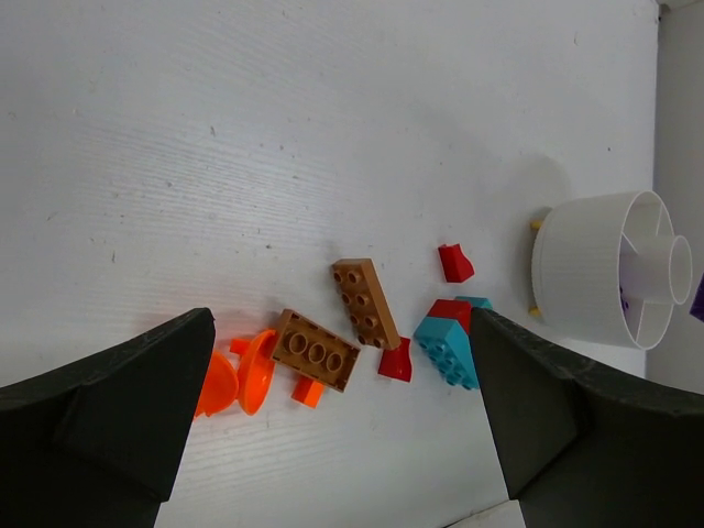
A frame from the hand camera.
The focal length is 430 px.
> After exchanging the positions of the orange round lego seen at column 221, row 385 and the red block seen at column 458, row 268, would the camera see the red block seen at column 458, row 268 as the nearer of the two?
yes
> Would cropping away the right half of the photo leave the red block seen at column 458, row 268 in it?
no
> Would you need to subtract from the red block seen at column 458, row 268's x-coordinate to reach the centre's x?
yes
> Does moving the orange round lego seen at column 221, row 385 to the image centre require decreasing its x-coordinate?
no
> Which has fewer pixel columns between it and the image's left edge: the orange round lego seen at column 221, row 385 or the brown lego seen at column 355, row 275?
the orange round lego
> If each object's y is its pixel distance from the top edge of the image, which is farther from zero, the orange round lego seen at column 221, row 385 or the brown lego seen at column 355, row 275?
the orange round lego
